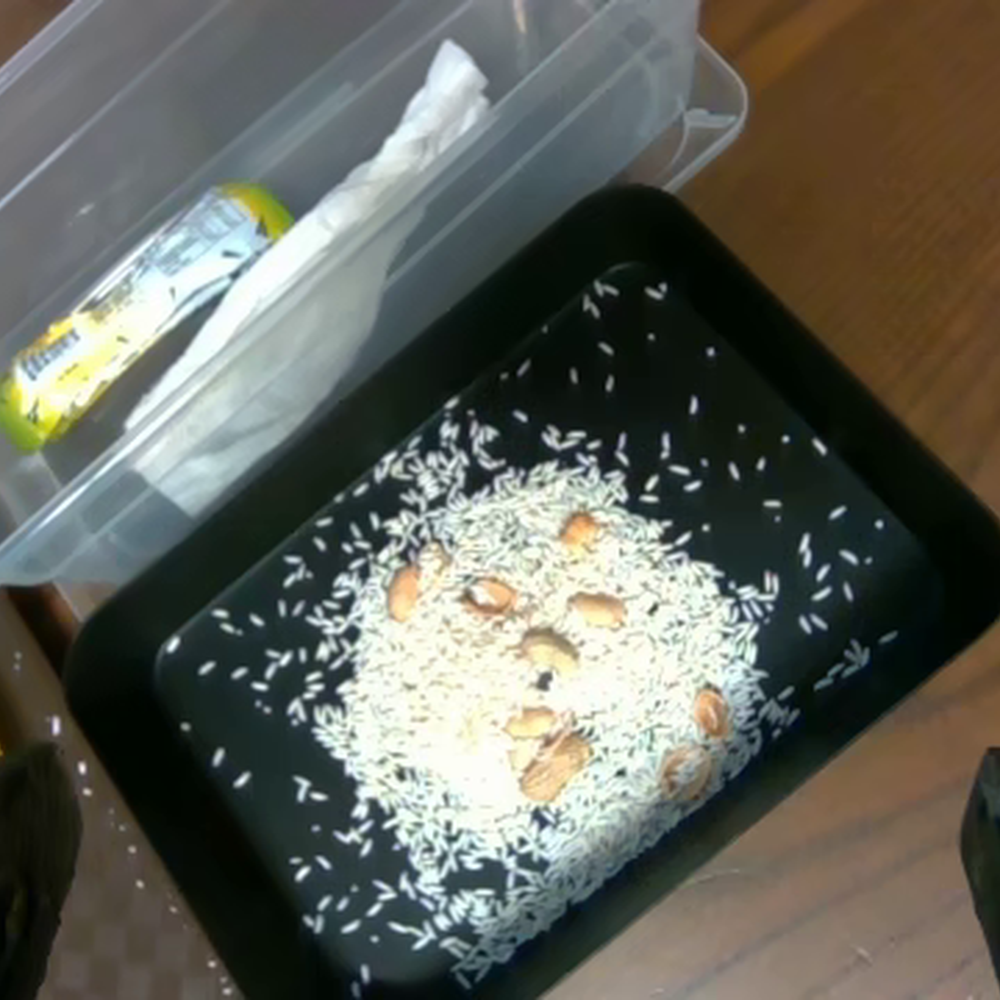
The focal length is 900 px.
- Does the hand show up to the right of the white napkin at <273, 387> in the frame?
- Yes
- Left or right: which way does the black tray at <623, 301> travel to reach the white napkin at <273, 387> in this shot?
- Left
